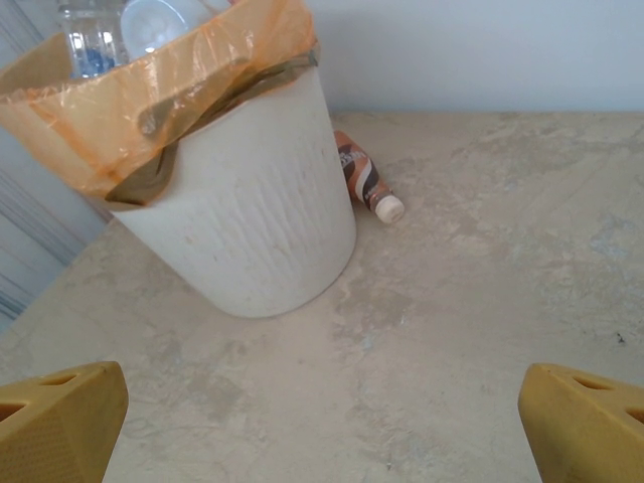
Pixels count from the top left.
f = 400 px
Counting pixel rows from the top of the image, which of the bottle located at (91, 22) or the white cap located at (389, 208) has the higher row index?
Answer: the white cap
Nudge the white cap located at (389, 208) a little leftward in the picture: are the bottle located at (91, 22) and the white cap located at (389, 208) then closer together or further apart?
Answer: closer together
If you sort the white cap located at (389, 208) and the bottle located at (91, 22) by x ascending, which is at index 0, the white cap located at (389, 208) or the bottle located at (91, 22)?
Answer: the bottle
